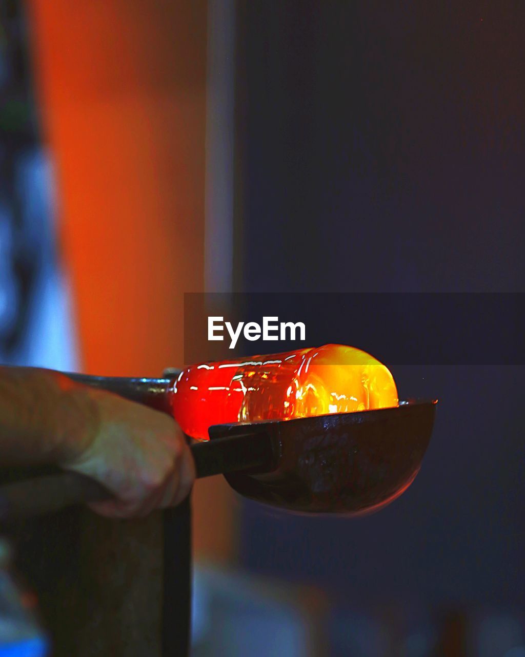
As the crow flies, the curved metal scoop located at x=335, y=457 to the glowing orange glass located at x=281, y=387 is 0.081 meters.
The depth at pixel x=157, y=536 is 0.773 meters.
The 3D distance between pixel x=336, y=489 and pixel x=513, y=97 comes to 0.588 meters.
The camera is separated from the glowing orange glass located at x=281, y=387 by 0.770 meters.
The depth of pixel x=518, y=187 is 1.142 meters.
Depth comparison of pixel x=513, y=97 and pixel x=336, y=489: the farther is pixel x=513, y=97.
Along the camera's viewing axis, the curved metal scoop located at x=335, y=457 is 0.712 meters out.
